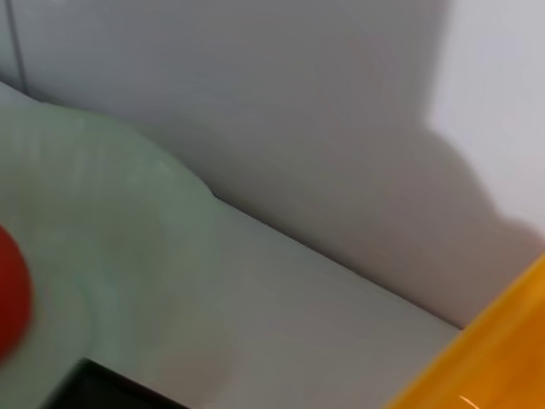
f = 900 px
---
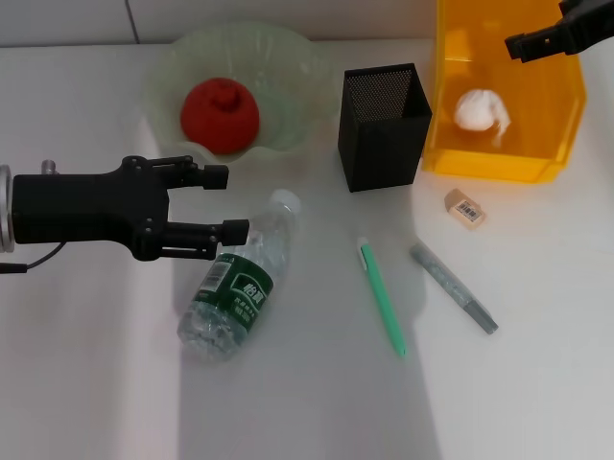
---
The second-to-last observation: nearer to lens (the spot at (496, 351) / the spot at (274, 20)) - The spot at (496, 351).
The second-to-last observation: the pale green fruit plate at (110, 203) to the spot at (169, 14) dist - 10cm.
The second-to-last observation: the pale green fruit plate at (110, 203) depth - 48cm.
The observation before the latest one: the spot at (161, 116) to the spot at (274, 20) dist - 12cm.
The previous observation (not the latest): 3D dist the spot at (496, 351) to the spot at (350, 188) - 16cm.
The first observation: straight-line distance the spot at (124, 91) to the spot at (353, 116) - 16cm.
